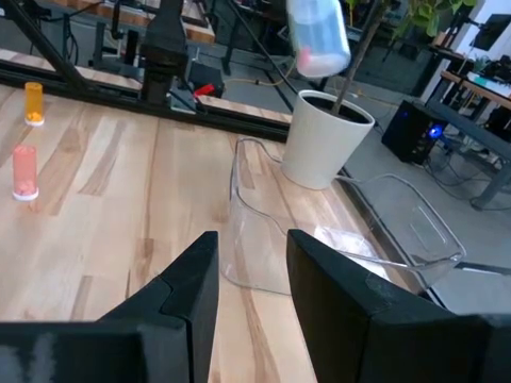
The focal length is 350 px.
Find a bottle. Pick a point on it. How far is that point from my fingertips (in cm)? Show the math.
Where the fingertips would meet: at (259, 248), depth ~ 10.9 cm
Bottle: at (317, 35), depth ~ 21.1 cm
Ahead = object depth - fingertip depth = 21.1 - 10.9 = 10.2 cm
Right of the fingertips ~ 4.6 cm
Down from the fingertips ~ -11.2 cm
Straight-line distance = sqrt(ahead**2 + right**2 + down**2) = sqrt(10.2**2 + 4.6**2 + (-11.2)**2) = 15.8 cm
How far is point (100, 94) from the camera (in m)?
0.659
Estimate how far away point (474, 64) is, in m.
3.327
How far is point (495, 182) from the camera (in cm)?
282.6
